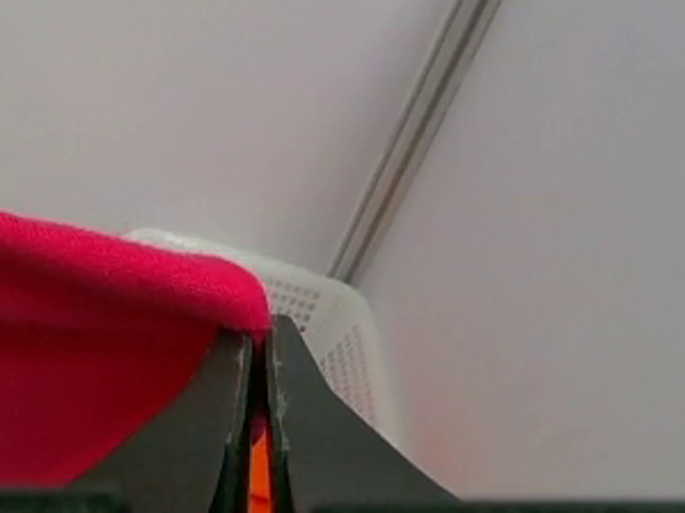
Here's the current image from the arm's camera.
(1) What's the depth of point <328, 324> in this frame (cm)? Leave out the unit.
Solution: 95.8
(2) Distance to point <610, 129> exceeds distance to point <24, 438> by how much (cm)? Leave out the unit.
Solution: 46.1
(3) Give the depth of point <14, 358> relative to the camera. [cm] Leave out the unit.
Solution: 14.3
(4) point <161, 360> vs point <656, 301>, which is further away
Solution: point <656, 301>
